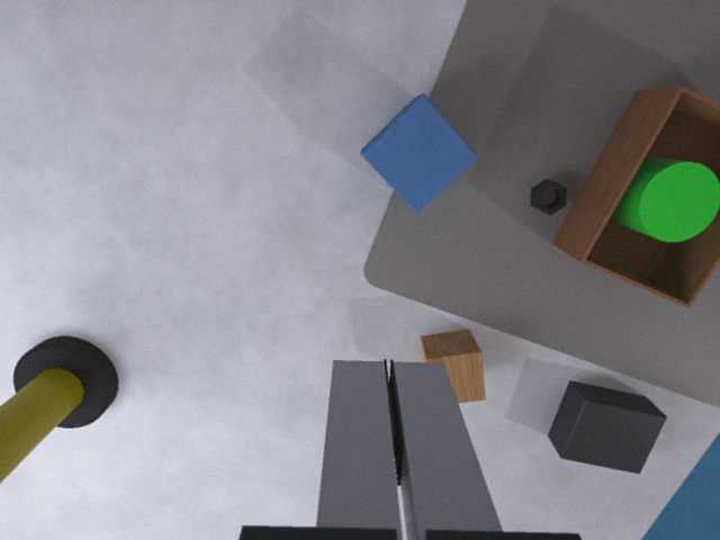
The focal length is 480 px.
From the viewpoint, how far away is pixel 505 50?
0.382m

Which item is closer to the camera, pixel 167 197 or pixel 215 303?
pixel 167 197

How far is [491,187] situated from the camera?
1.356 ft

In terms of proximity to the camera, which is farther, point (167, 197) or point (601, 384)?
point (601, 384)

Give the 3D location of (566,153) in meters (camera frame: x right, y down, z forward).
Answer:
(0.174, -0.098, 0.405)

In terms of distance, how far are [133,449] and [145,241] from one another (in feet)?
0.734

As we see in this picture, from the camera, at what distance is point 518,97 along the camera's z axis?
15.43 inches

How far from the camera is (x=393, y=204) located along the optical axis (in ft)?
1.371

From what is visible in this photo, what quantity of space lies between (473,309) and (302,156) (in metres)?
0.207

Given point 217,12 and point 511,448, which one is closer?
point 217,12

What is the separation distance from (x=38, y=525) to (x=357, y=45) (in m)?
0.591

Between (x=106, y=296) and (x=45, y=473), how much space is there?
0.715 ft

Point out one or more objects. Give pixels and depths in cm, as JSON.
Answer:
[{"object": "block", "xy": [458, 362], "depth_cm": 41.1}, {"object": "cylinder", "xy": [669, 199], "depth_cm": 35.4}, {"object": "box", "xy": [605, 428], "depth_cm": 44.3}, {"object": "nut", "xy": [557, 200], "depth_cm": 40.9}, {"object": "cube", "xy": [419, 153], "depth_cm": 34.6}, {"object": "bin", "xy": [612, 178], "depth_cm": 37.3}]

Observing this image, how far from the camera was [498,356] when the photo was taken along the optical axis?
46.2 cm

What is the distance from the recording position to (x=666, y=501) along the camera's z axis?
1.678 ft

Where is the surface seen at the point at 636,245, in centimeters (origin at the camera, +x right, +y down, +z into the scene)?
(24.5, -2.1, 42.5)

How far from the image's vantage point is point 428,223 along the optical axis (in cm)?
42.3

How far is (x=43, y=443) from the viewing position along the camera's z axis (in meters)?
0.492
